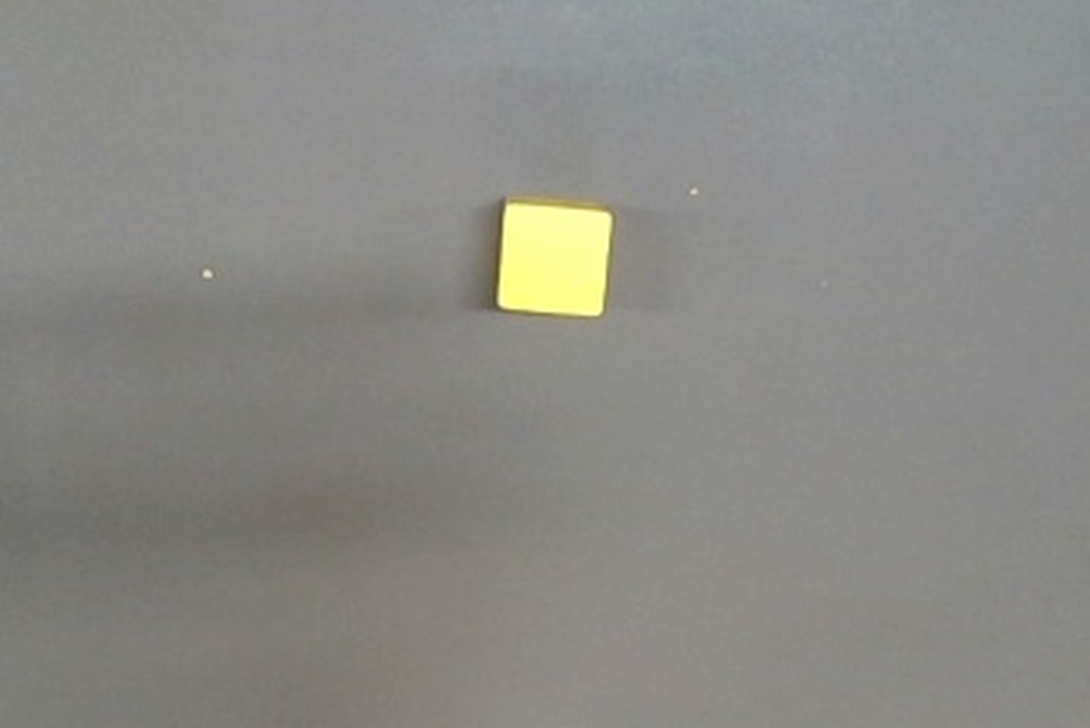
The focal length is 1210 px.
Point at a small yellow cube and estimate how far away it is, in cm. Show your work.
Pixel: (554, 242)
Edge pixels: (550, 314), (559, 202)
Span in pixels = sqrt((559 - 550)^2 + (314 - 202)^2) = 112 px
Actual span ≈ 5.2 cm
Distance from the camera = focal length * actual span / span in pixels = 1210 * 5.2 / 112 = 56.2 cm
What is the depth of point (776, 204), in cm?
60.3
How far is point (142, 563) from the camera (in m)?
0.655
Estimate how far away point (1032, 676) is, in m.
0.676
